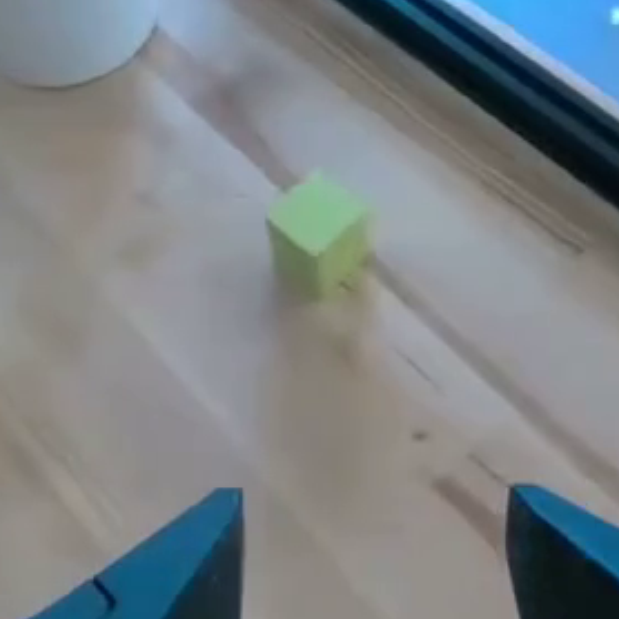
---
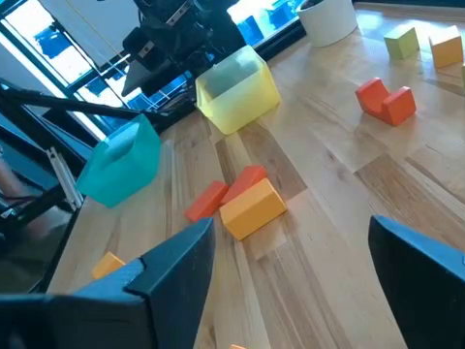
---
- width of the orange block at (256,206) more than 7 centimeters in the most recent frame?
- No.
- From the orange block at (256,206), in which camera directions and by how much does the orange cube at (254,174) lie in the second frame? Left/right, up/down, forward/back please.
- 0.4 centimeters to the left, 3.3 centimeters up, 6.4 centimeters forward.
